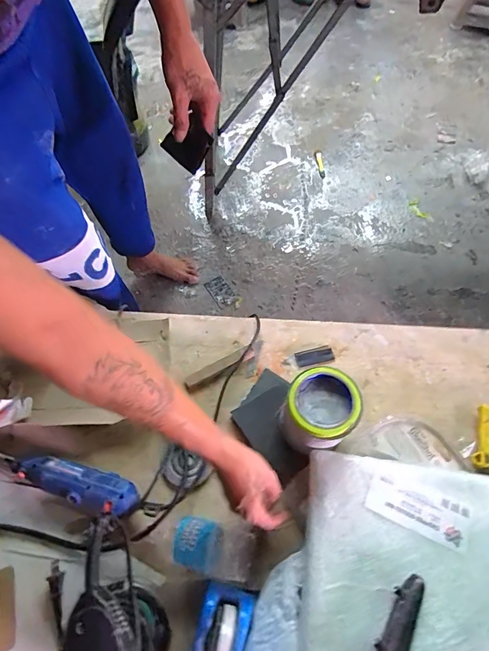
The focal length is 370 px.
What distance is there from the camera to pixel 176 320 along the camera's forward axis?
73.3cm

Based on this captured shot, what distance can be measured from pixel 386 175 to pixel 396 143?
225mm

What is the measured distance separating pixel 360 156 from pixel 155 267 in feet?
3.185

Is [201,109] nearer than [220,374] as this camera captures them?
Yes

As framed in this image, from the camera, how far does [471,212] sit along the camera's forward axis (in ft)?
4.588

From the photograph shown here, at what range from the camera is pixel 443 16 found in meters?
1.959

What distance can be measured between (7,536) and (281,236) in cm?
114.3

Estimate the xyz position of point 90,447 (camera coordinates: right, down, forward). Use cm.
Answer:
(-26.6, 21.1, 64.7)

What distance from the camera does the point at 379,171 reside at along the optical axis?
1.499 meters

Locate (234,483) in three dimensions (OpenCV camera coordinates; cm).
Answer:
(-1.2, 19.6, 46.2)

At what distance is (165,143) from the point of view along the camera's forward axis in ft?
1.906

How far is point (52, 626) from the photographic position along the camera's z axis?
0.518m

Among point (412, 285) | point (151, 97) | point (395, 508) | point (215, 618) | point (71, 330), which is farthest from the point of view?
point (151, 97)

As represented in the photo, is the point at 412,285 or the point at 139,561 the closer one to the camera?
the point at 139,561

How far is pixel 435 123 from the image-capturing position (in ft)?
5.408

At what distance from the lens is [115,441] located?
66.1 centimetres

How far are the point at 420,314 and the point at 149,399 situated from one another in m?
1.036

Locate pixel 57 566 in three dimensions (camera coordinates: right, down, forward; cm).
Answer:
(-26.8, 34.6, 53.7)

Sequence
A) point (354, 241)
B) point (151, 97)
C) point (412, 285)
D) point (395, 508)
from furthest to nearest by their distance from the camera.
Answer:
1. point (151, 97)
2. point (354, 241)
3. point (412, 285)
4. point (395, 508)

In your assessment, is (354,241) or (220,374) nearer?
(220,374)

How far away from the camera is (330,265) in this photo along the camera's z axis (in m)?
1.312

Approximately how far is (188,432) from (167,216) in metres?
1.140

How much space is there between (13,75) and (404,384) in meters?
0.752
